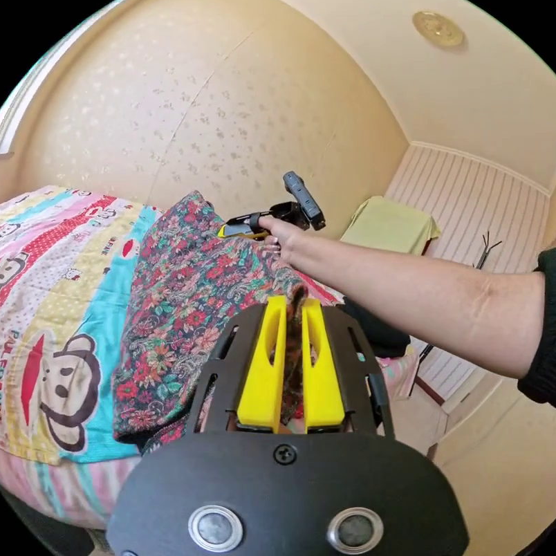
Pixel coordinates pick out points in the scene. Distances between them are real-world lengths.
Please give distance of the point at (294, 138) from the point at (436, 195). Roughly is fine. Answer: around 5 feet
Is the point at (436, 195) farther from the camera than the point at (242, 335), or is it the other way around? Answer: the point at (436, 195)
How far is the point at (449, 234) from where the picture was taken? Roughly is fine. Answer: around 5 feet
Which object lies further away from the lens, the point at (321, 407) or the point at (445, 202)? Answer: the point at (445, 202)
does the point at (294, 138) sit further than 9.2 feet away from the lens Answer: no
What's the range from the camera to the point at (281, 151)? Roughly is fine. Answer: around 5 feet
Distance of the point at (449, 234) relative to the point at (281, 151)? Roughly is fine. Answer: around 6 feet
